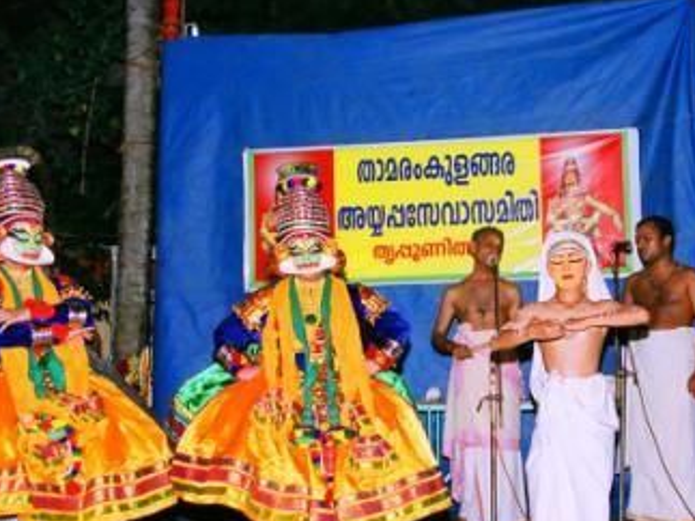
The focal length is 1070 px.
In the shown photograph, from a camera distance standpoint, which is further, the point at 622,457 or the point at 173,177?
the point at 173,177

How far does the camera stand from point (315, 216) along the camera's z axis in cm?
585

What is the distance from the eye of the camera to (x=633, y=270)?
26.1ft

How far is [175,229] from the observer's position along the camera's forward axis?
8885 millimetres

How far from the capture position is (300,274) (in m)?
5.82

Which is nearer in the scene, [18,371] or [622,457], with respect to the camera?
[18,371]

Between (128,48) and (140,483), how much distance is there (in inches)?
194

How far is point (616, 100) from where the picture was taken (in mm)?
8112

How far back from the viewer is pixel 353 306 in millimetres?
5971

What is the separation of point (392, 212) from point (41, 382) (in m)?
3.58

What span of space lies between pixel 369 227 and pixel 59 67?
13.3ft

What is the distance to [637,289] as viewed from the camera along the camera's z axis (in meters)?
7.71

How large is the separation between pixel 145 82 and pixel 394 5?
9877 mm

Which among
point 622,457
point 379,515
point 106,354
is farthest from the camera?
point 106,354

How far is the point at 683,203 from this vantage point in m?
7.94

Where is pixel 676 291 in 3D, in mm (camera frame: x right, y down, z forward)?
(2353, 219, 7493)

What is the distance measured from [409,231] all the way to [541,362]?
290 cm

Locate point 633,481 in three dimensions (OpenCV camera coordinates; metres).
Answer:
(2.08, 1.61, 7.59)

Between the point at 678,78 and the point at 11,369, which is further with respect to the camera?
the point at 678,78

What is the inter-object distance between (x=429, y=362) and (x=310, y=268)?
2.84 meters

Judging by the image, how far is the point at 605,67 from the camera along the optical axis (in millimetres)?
8142

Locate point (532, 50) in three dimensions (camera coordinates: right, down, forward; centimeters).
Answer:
(144, -163, 833)

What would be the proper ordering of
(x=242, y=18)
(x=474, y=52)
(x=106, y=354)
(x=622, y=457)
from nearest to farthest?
(x=622, y=457)
(x=474, y=52)
(x=106, y=354)
(x=242, y=18)
